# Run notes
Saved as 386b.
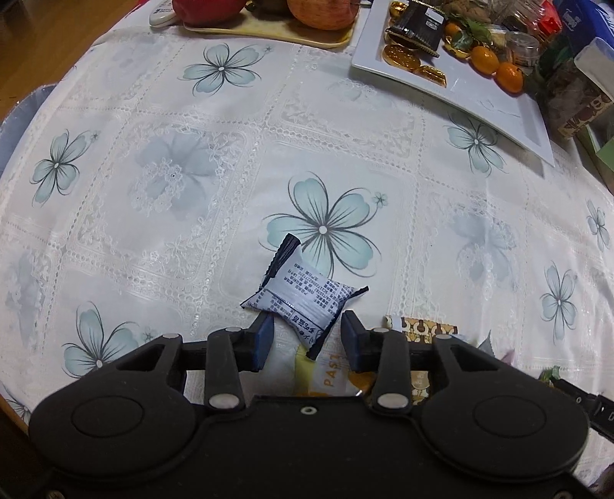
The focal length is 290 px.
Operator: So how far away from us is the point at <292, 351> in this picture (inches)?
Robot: 6.7 inches
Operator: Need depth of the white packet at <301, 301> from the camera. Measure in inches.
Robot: 7.0 inches
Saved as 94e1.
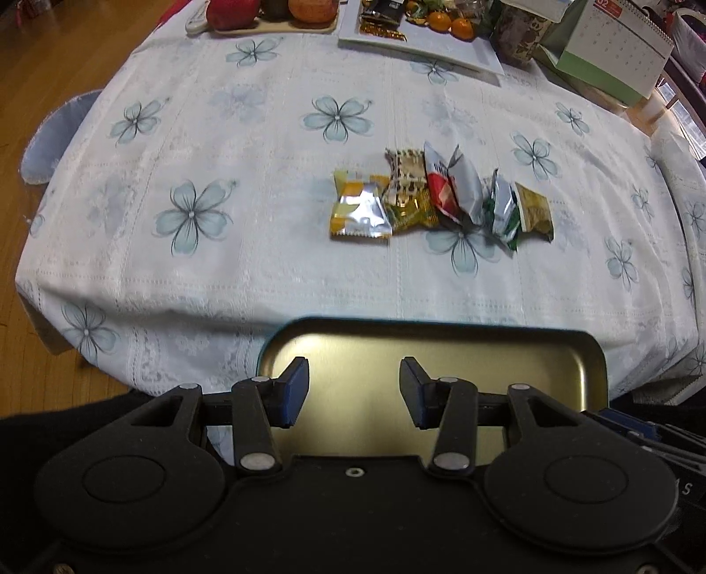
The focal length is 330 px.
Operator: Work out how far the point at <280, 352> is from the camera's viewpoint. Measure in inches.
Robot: 9.5 inches
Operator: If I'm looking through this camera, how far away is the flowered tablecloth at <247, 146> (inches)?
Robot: 11.9 inches
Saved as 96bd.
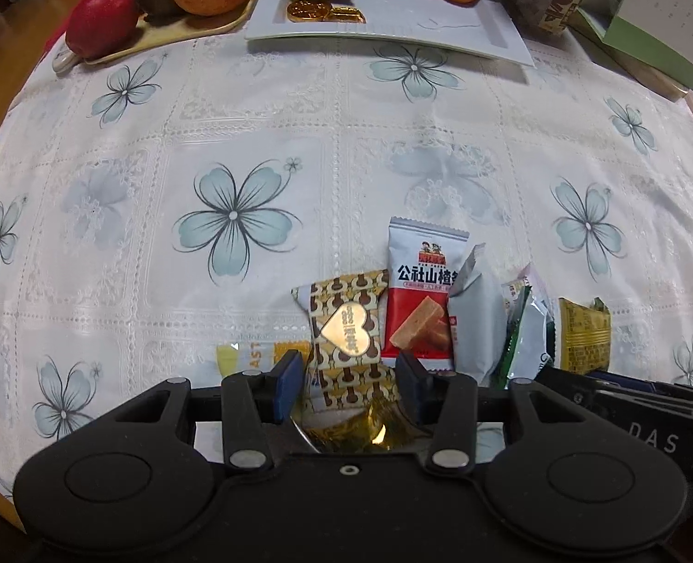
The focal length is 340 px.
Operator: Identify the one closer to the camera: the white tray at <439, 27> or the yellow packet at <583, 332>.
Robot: the yellow packet
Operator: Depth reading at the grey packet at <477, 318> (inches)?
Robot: 6.3 inches
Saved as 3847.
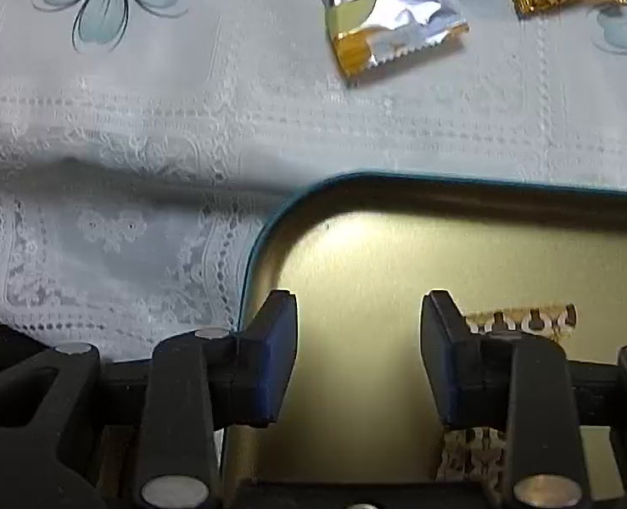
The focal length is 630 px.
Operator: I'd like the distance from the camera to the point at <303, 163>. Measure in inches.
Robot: 9.5 inches
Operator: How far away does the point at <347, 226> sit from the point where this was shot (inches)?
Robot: 9.1 inches
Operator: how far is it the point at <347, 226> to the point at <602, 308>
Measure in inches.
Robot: 4.0 inches
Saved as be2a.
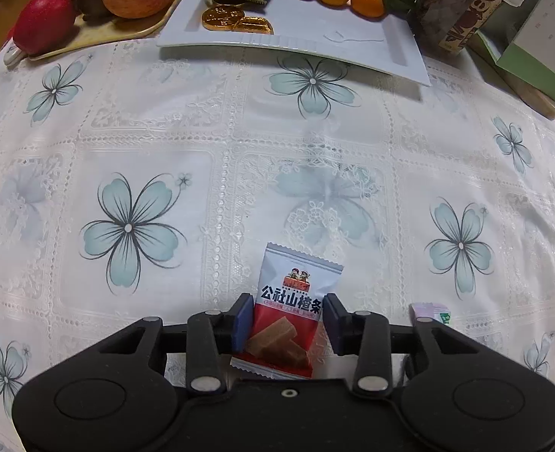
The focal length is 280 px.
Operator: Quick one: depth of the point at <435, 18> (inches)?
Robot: 8.6 inches
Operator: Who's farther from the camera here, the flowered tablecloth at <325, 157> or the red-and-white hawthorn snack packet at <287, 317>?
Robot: the flowered tablecloth
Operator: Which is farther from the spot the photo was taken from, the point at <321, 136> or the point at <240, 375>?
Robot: the point at <321, 136>
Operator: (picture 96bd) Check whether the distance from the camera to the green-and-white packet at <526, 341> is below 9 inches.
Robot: yes
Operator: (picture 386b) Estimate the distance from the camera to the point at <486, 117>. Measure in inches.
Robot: 8.7 inches
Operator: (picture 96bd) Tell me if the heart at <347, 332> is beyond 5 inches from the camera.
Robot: yes
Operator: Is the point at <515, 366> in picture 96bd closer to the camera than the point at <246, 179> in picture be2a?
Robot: yes
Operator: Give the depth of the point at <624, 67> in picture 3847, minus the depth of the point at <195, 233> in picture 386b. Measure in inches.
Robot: 2.3 inches
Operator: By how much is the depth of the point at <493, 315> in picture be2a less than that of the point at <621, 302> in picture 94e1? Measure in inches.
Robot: 4.9 inches
